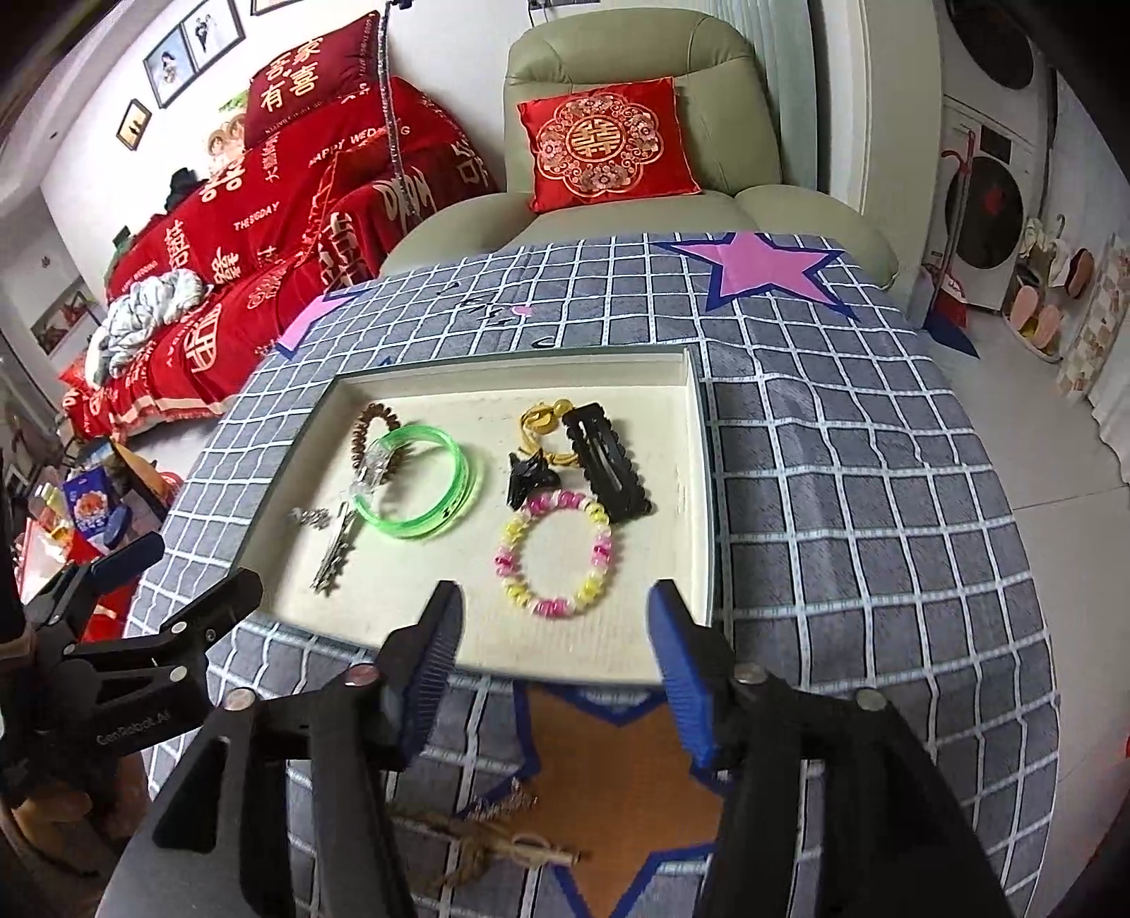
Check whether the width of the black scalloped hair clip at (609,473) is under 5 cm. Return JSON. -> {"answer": true}
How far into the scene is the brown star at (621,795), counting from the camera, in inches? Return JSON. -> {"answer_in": 6.1}
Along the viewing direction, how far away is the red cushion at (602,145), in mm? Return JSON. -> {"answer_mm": 786}
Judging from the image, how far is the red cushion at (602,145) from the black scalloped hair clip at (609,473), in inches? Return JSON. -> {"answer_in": 37.5}
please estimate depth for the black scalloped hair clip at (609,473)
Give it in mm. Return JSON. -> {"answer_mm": 249}
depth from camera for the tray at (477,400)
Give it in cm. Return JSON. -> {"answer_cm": 32.1}
